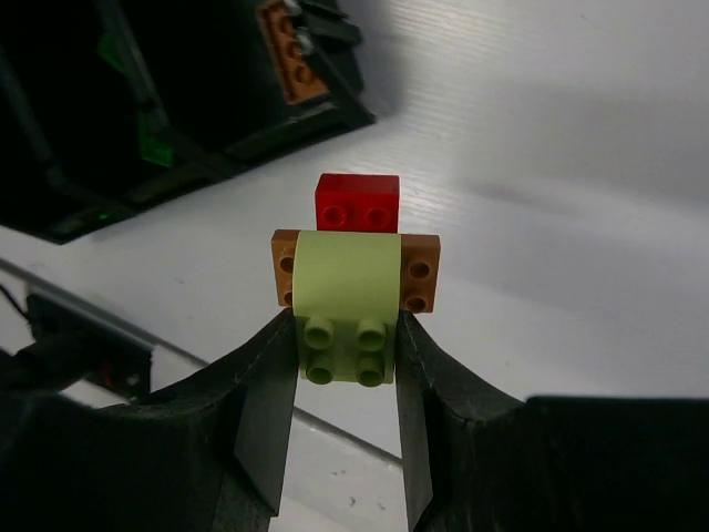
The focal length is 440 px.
Out of the yellow-green brick seen at 346,300 and the red brick seen at 357,202, the one further from the camera is the red brick.
In camera coordinates, the surface at 510,336 has a depth of 31 centimetres.
The orange plate seen at 420,269 is at a depth of 16 centimetres.
The depth at the surface at 624,376 is 29 centimetres.
Of the surface at 176,345 and the surface at 65,181, the shallower in depth is the surface at 65,181.
From the lens, the surface at 665,299 is about 26 centimetres away.
In this image, the surface at 60,288 is behind the surface at 221,436 by roughly 45 centimetres.
The red brick seen at 357,202 and the orange plate seen at 420,269 sit about 3 centimetres from each other.
